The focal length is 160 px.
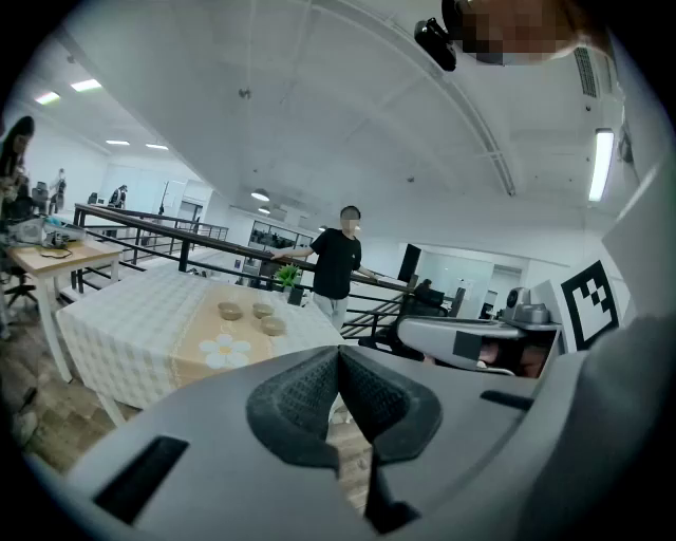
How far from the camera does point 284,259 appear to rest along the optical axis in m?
1.350

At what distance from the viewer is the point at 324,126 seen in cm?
247.7

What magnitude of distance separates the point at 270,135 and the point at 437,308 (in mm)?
4349

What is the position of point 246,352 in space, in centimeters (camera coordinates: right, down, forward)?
(-31.1, 29.8, 47.5)

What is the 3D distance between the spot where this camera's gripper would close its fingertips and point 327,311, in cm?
131.9

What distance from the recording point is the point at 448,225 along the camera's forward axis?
10.395 ft

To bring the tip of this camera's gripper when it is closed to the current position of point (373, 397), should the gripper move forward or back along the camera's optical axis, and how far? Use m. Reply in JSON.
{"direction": "back", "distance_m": 0.042}

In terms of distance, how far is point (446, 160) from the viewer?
93.36 inches

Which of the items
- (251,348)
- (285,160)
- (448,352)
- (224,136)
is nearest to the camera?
(448,352)

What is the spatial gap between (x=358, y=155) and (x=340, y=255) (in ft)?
9.580

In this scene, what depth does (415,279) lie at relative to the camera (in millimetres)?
4080

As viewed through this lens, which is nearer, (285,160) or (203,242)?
(203,242)

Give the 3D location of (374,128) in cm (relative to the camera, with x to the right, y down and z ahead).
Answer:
(67.3, -245.5, 227.5)

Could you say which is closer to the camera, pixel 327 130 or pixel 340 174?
pixel 327 130

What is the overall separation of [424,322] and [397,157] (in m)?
3.733

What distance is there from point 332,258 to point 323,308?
444mm

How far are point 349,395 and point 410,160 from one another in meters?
3.804

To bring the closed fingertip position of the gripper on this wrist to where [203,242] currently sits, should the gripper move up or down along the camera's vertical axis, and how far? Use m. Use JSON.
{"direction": "up", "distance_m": 0.246}

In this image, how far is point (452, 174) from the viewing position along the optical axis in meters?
2.653

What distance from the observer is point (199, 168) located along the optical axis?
8.142 feet

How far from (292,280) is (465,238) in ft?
11.749

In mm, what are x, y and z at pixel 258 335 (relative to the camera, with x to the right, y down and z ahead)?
(-324, 286, 597)

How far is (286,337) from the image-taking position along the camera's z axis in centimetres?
65.5

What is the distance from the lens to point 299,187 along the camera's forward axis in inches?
193.84

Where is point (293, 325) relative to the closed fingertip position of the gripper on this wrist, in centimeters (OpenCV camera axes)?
(-23.0, 25.1, 66.8)

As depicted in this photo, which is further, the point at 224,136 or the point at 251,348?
the point at 224,136

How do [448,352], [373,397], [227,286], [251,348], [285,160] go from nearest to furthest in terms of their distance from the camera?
[373,397]
[448,352]
[251,348]
[227,286]
[285,160]
